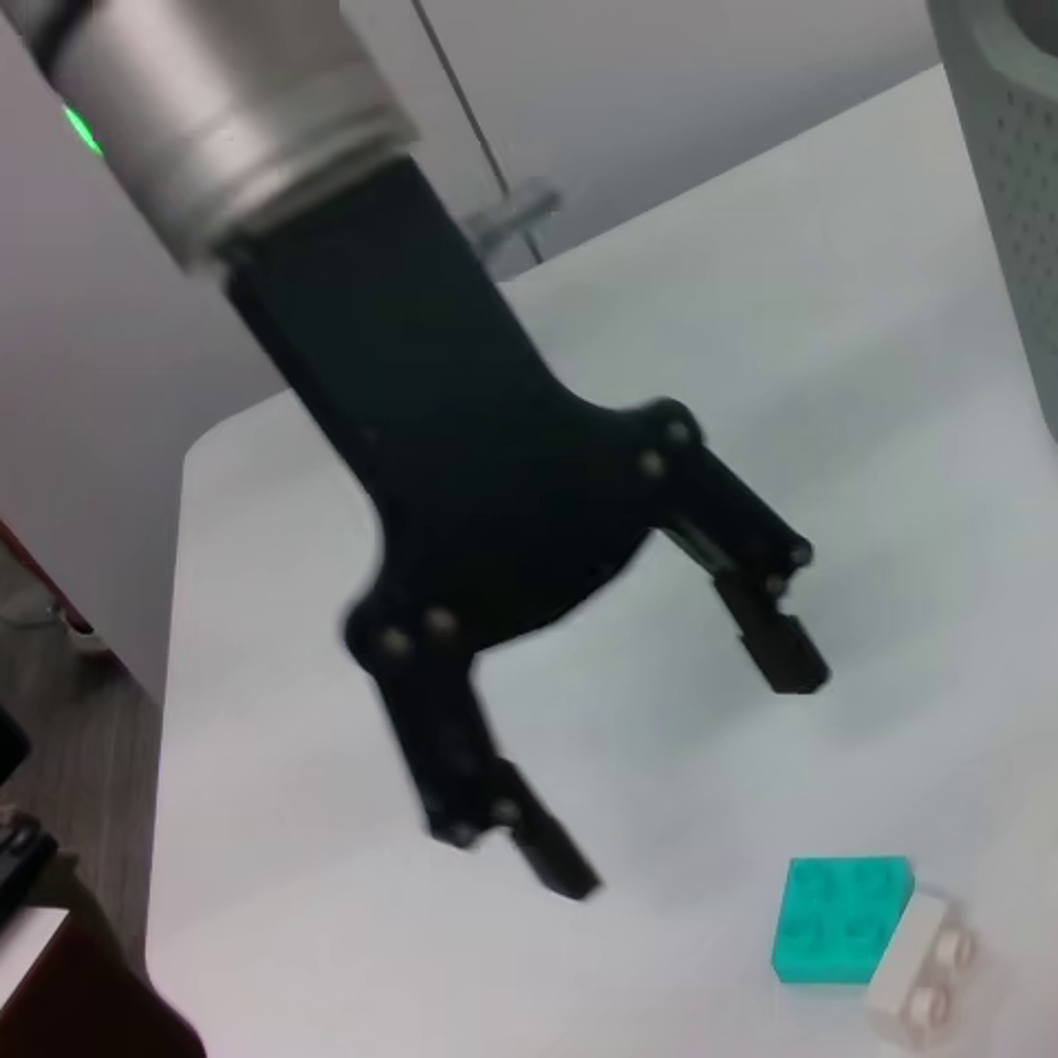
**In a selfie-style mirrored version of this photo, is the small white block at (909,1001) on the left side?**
yes

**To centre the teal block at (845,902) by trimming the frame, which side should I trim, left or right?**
left

